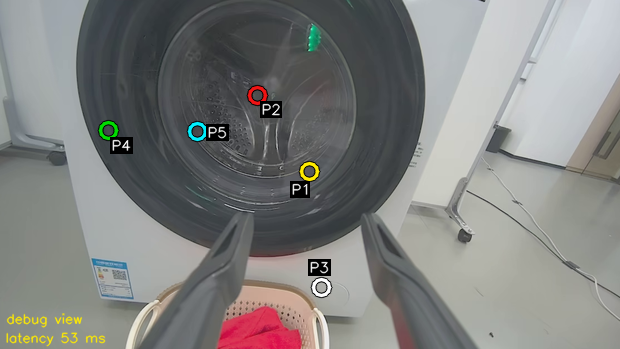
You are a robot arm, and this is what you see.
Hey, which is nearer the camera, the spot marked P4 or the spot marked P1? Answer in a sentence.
The spot marked P4 is nearer the lens.
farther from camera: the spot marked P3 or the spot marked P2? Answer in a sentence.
The spot marked P3 is the more distant one.
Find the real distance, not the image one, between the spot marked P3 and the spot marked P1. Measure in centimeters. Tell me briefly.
Just about 26.7cm.
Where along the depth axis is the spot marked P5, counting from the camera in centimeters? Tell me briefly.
Roughly 42.7cm.
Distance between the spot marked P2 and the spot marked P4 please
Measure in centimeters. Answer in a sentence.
My estimate is 20.6cm.
